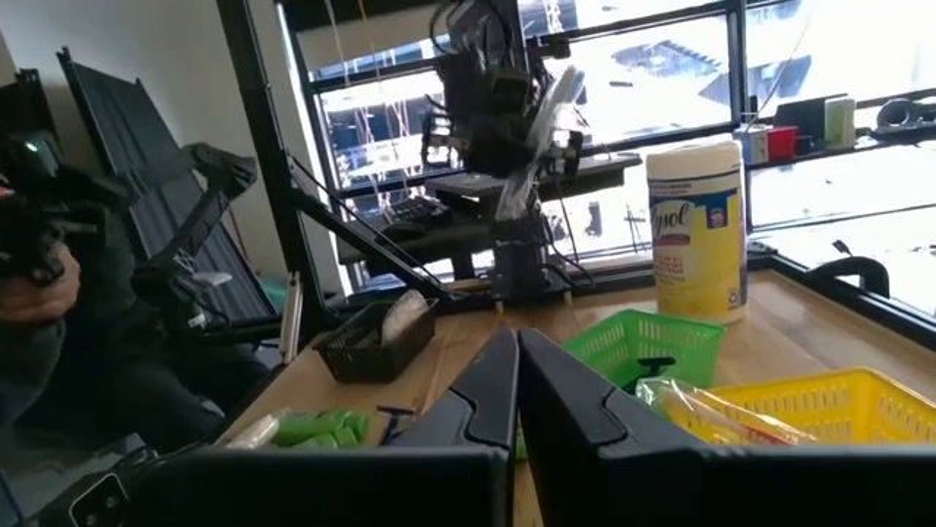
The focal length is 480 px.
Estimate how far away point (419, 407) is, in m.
0.507
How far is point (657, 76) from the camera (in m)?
3.391
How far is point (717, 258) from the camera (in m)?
0.542
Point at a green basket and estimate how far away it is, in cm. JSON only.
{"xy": [638, 335], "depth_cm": 50.9}
